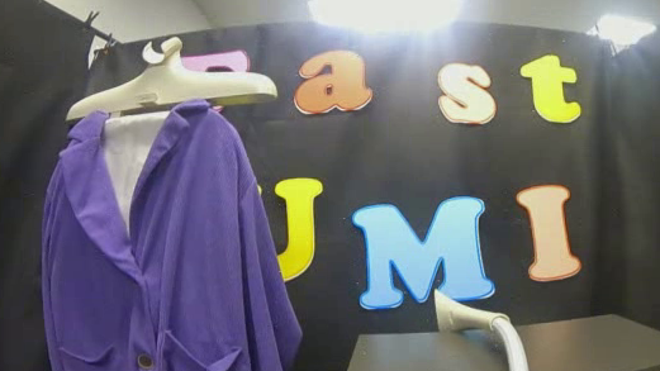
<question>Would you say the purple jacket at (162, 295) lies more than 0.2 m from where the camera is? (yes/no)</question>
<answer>Yes</answer>
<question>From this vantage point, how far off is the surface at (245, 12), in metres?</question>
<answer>3.95 m</answer>
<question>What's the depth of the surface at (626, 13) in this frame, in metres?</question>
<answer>2.90 m</answer>
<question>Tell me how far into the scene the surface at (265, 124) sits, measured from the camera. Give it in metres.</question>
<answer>1.23 m</answer>
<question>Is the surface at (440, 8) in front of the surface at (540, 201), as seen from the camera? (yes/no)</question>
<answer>No</answer>
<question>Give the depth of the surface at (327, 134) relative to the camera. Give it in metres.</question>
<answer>1.21 m</answer>
